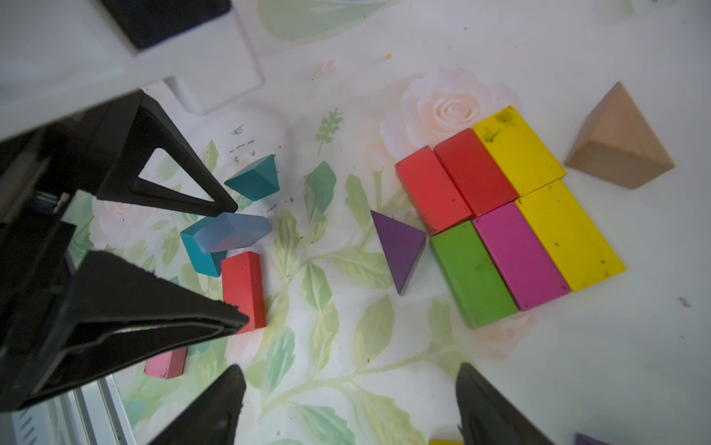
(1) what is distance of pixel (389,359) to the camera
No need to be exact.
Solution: 18 centimetres
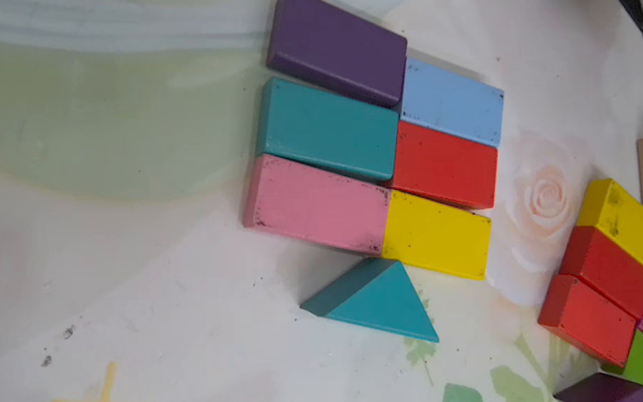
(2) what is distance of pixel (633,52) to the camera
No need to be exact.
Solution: 31 centimetres
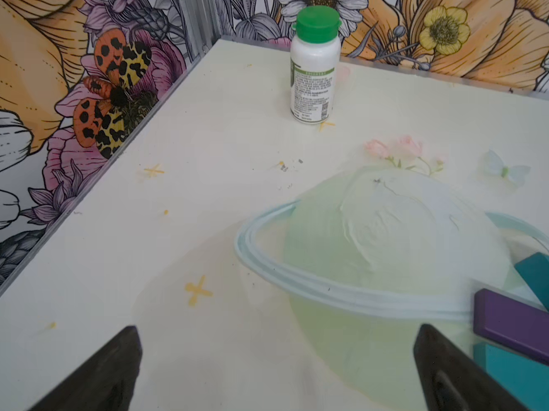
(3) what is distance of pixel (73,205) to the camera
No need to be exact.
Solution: 29 centimetres
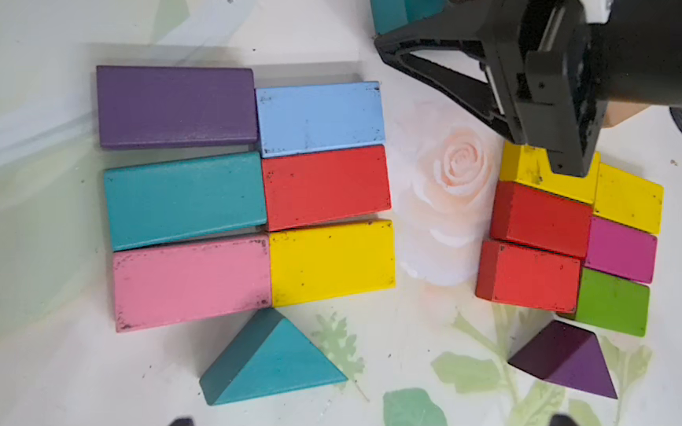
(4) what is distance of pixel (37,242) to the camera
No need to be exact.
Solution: 21 centimetres
